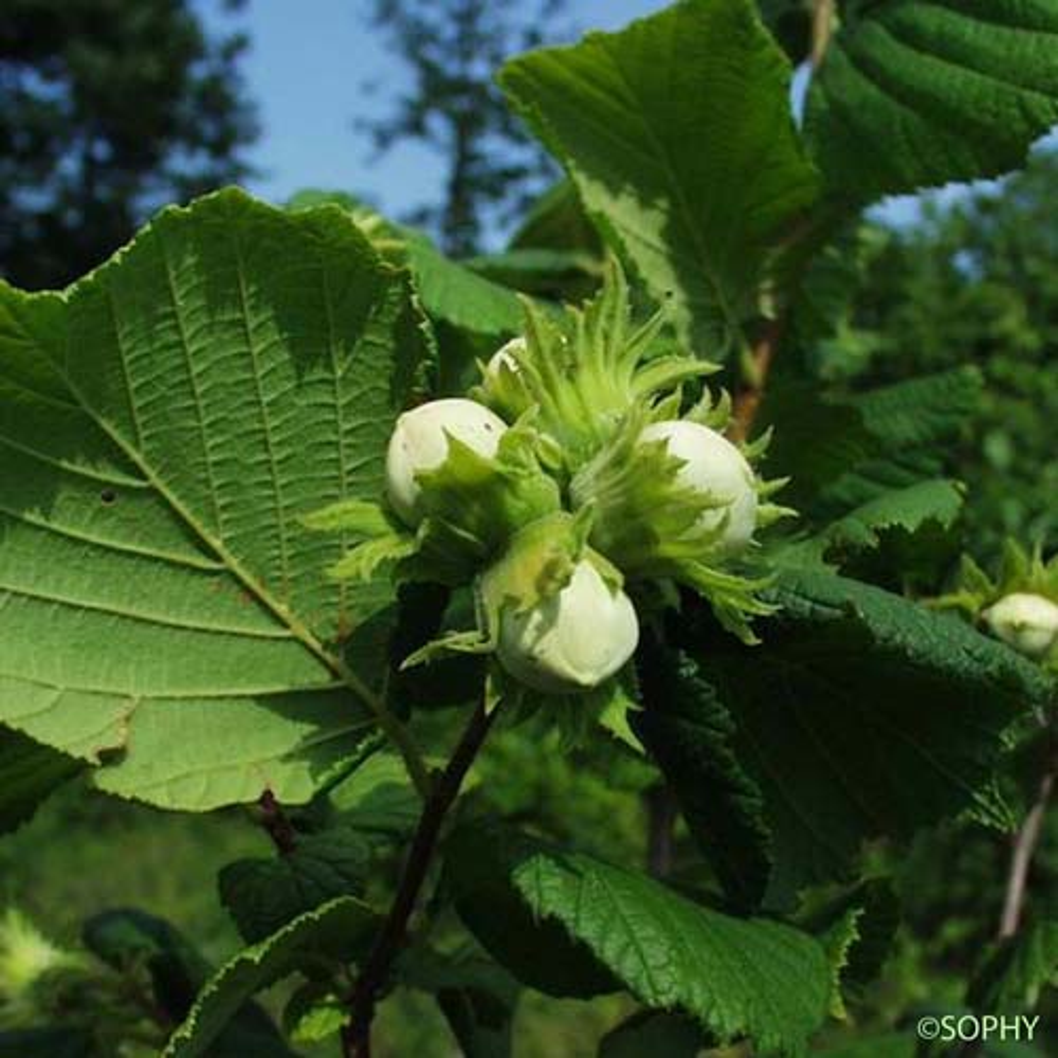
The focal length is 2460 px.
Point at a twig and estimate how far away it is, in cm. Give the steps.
Pixel: (756, 377)
Endpoints: (735, 439), (781, 314)
Size in the image = sqrt((781 - 735)**2 + (439 - 314)**2) = 133 px
True size ~ 2.0 cm
Depth = focal length * true size / size in the image = 2460 * 2.0 / 133 = 37.0 cm
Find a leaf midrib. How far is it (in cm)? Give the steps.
Pixel: (202, 527)
Endpoints: (45, 350), (375, 709)
Size in the image = sqrt((375 - 45)**2 + (709 - 350)**2) = 488 px
True size ~ 6.0 cm
Depth = focal length * true size / size in the image = 2460 * 6.0 / 488 = 30.2 cm
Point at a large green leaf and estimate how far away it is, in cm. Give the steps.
Pixel: (862, 720)
Endpoints: (735, 720), (1044, 703)
Size in the image = sqrt((1044 - 735)**2 + (720 - 703)**2) = 309 px
True size ~ 3.8 cm
Depth = focal length * true size / size in the image = 2460 * 3.8 / 309 = 30.3 cm
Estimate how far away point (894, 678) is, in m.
0.299
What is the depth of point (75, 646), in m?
0.291
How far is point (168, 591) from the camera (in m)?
0.296
